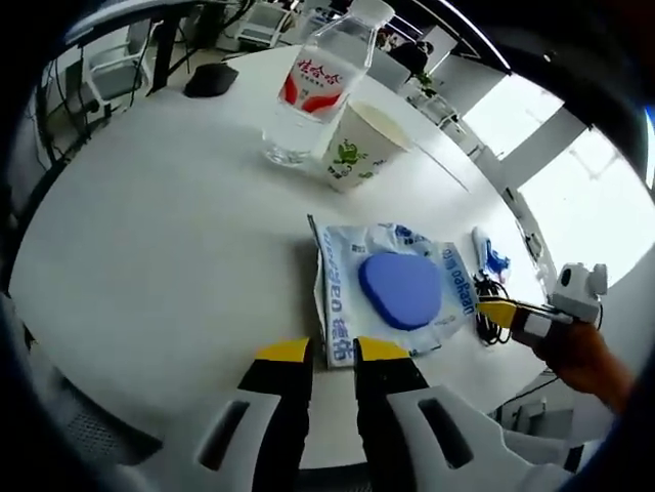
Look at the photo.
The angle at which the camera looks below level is 49 deg.
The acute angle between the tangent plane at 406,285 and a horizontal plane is 3 deg.
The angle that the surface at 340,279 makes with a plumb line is 75 deg.
